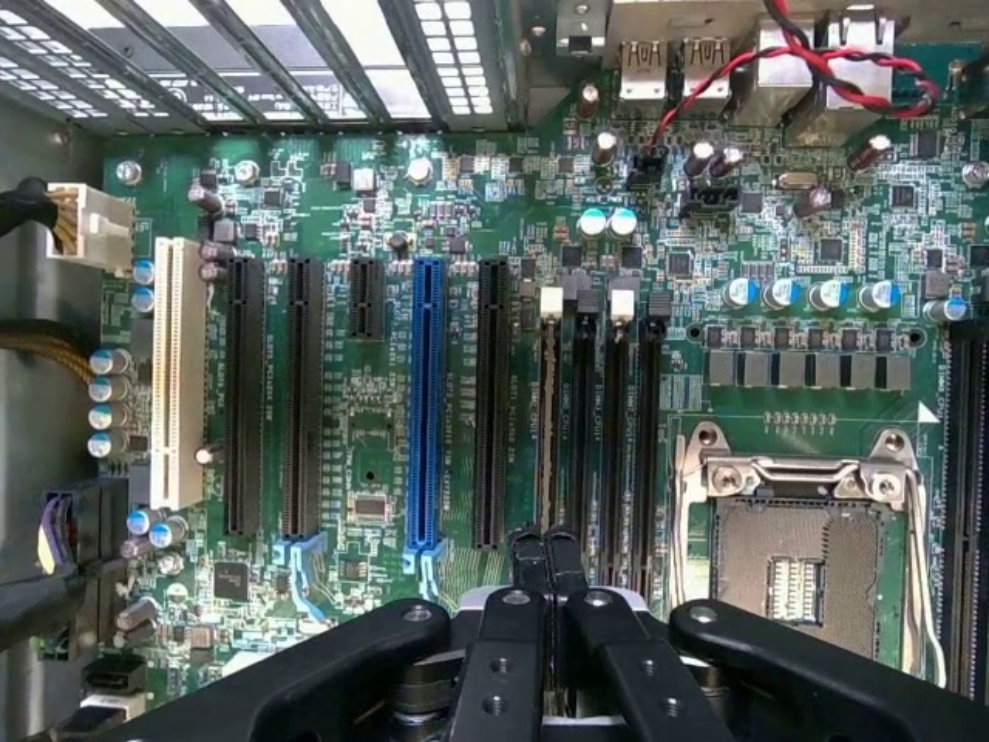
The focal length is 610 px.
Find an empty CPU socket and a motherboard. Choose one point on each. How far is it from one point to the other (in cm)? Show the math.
Empty CPU socket: at (796, 565), depth ≈ 18.7 cm
Motherboard: at (371, 449), depth ≈ 20.0 cm
Offset in the image plane ≈ 13.8 cm
Depth offset = 20.0 - 18.7 = 1.3 cm
Distance = sqrt(offset in the image plane^2 + depth offset^2) = sqrt(13.8^2 + 1.3^2) = 13.9 cm
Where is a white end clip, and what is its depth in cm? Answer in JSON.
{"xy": [550, 303], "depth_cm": 17.5}
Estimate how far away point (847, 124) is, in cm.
16.9
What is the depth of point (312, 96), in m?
0.18
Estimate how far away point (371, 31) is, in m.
0.14
